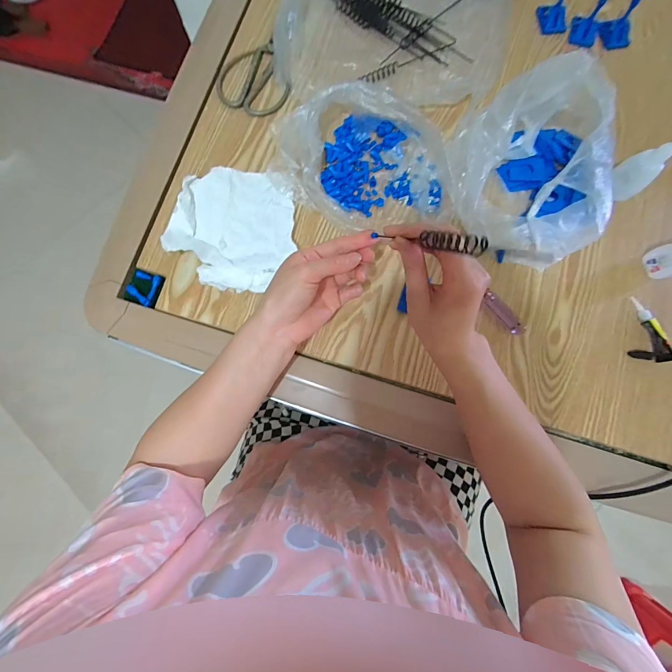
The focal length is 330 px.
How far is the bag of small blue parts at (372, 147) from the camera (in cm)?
39.4
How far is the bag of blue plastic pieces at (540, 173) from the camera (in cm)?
37.9
